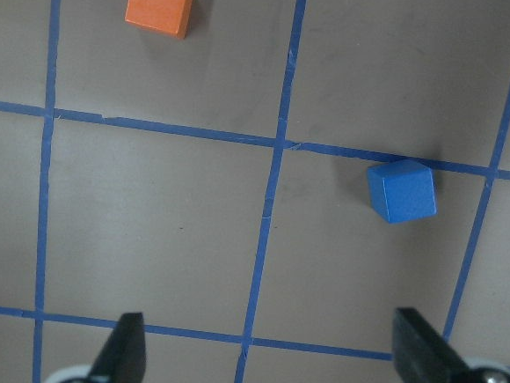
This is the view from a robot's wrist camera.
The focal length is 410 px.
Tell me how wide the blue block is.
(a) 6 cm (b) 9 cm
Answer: (a)
